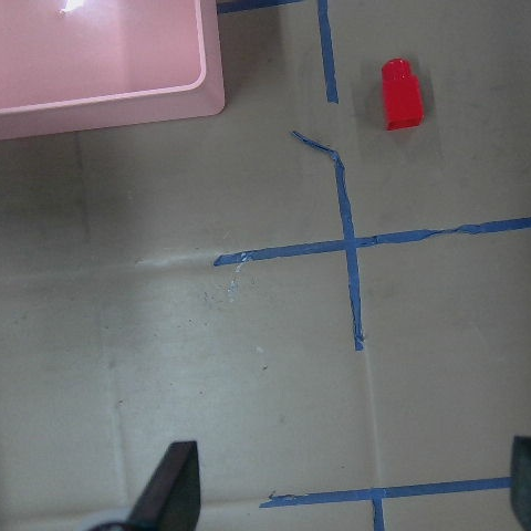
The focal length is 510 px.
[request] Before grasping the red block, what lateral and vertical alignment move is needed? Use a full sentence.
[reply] The horizontal and vertical correction to target the red block is 6.4cm right and 18.2cm up.
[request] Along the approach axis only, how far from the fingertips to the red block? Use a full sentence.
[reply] Along where the gripper points, the separation between its tips and the red block is 31.4cm.
